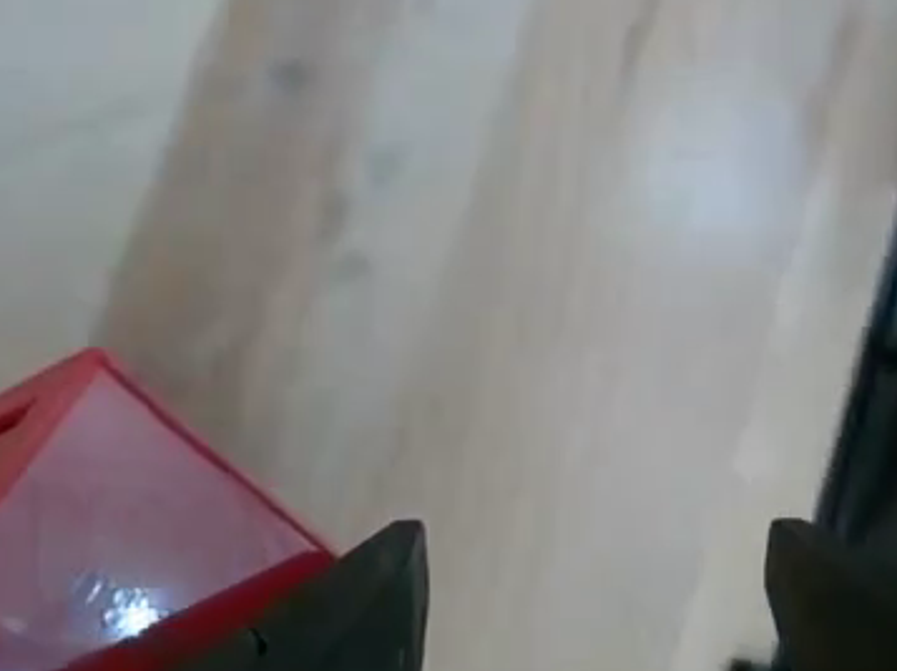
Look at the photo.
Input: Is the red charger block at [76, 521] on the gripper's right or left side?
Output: left
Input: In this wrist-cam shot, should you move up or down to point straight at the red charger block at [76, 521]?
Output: up
